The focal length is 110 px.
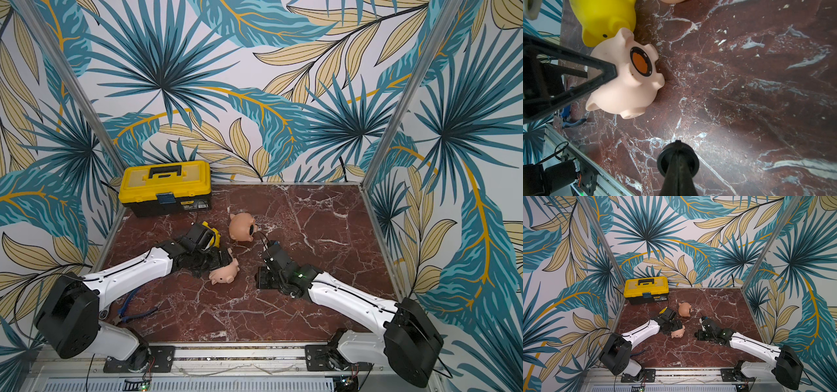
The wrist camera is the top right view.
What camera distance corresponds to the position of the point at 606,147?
11.59 inches

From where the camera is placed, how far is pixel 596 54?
0.493ft

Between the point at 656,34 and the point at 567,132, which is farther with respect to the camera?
the point at 567,132

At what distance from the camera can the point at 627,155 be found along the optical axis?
0.259m

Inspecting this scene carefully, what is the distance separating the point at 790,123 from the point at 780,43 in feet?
0.303

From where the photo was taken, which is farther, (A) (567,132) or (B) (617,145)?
(A) (567,132)

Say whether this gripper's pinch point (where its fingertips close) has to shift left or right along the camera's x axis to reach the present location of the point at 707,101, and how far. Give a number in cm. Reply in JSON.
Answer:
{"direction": "right", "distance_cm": 4.8}

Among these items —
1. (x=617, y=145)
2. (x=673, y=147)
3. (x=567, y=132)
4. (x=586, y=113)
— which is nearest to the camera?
(x=673, y=147)

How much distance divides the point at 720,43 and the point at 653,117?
0.568 ft

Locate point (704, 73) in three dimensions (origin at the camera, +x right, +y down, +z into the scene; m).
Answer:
(0.045, -0.035, 0.179)

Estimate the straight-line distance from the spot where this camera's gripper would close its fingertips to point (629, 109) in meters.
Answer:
0.102

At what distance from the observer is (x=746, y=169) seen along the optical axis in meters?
0.152

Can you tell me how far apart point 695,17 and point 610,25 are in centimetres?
14.6

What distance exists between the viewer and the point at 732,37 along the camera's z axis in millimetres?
162

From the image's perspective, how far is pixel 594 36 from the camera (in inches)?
8.07

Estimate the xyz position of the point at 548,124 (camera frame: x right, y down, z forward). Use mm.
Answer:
(-567, 115, 487)

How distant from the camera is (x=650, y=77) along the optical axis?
0.546ft

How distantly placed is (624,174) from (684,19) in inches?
13.39

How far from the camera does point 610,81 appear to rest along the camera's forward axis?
0.138 m

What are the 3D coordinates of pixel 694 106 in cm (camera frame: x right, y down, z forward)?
(2.8, 1.6, 18.7)

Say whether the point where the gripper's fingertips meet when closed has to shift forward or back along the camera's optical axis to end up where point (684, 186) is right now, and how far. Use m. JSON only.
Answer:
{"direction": "back", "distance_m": 0.033}

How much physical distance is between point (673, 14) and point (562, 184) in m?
0.486

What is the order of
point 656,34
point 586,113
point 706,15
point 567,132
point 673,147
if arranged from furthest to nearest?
point 567,132
point 586,113
point 656,34
point 706,15
point 673,147

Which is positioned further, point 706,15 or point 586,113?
point 586,113

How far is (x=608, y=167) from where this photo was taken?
11.38 inches

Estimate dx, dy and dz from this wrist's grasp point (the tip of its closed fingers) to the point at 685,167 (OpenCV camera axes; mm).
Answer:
(5, -5, -19)

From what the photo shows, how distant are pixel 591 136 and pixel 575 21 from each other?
0.373 m
